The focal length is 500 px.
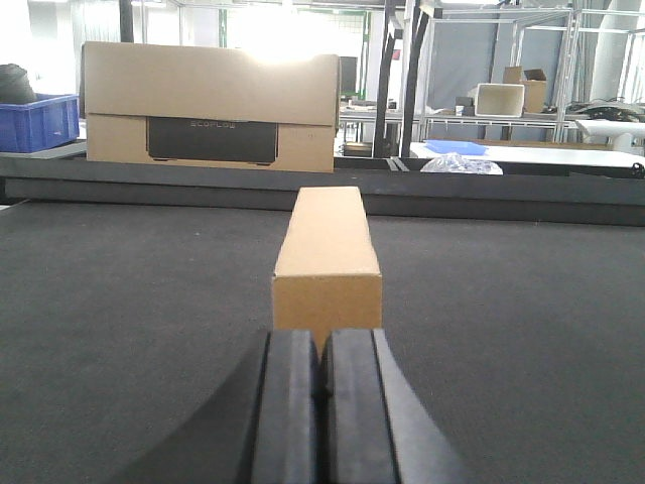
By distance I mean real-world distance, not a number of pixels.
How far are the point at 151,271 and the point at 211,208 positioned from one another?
1.115 ft

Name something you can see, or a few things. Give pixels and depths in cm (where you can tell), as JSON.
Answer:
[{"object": "dark printed band", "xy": [213, 141]}, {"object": "blue bin", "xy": [39, 121], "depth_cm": 180.0}]

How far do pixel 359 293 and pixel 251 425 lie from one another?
0.176 metres

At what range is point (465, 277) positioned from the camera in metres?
0.665

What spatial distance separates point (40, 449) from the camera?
0.334m

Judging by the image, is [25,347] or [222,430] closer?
[222,430]

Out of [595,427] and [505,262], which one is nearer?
[595,427]

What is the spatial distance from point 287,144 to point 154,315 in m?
0.520

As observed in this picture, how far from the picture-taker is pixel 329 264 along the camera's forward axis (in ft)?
0.861

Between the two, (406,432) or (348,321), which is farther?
(348,321)

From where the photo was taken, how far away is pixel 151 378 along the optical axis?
41.6cm

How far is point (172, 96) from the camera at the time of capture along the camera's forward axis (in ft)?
3.124

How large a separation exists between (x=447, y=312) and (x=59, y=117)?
1.889 metres

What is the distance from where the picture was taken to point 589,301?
60.1 cm

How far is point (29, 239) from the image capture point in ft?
2.489

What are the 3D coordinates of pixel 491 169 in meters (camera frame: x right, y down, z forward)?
(0.614, -0.178, 1.724)

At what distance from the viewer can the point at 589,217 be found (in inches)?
37.71

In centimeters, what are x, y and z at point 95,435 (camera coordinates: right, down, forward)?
(-15.2, 14.9, 34.9)
